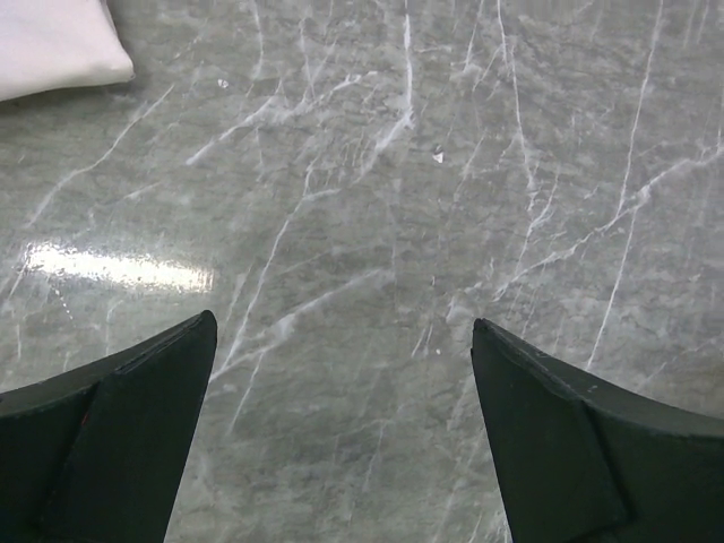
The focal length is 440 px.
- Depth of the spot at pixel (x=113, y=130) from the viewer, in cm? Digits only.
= 29.2
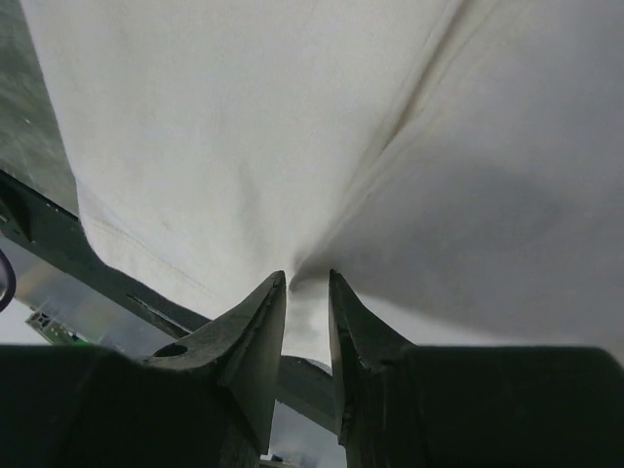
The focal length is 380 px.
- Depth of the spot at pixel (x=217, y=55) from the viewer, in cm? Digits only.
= 10.9
